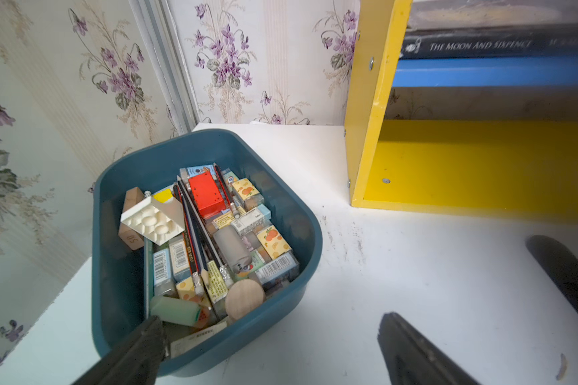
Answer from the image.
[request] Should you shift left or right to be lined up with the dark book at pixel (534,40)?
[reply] right
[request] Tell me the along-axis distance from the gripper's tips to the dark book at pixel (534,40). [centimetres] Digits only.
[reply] 13.1
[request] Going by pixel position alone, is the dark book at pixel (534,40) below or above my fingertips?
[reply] above
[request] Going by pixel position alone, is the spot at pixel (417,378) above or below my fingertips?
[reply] below
